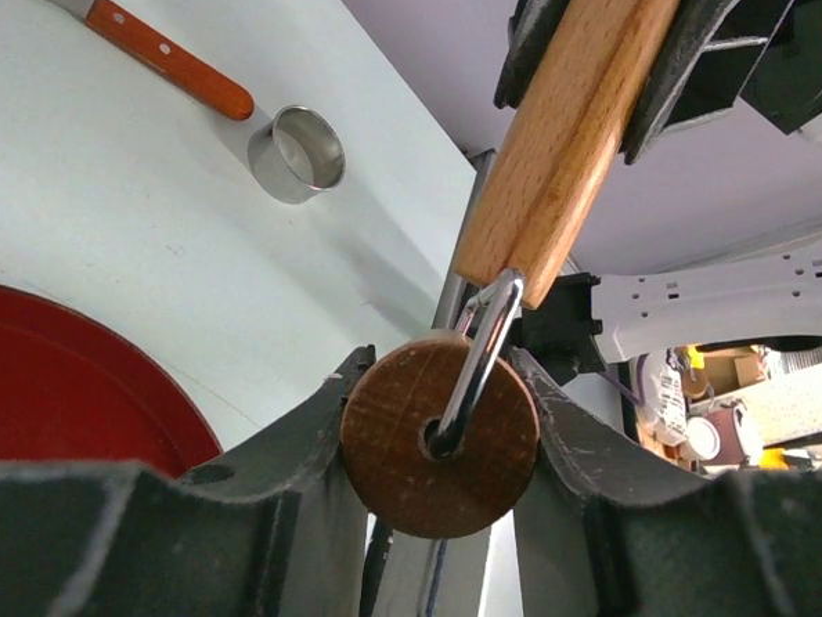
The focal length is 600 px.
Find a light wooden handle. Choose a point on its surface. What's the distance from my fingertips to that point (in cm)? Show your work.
Where the fingertips would meet: pixel (446, 362), depth ~ 14.9 cm
Light wooden handle: pixel (568, 121), depth ~ 13.2 cm
Ahead = object depth - fingertip depth = 13.2 - 14.9 = -1.7 cm
Right of the fingertips ~ 2.7 cm
Down from the fingertips ~ -5.5 cm
Straight-line distance = sqrt(ahead**2 + right**2 + down**2) = sqrt((-1.7)**2 + 2.7**2 + (-5.5)**2) = 6.4 cm
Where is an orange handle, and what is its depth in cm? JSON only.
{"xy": [159, 56], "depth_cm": 39.8}
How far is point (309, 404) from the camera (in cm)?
10.3
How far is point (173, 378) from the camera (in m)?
0.357
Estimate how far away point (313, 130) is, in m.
0.486
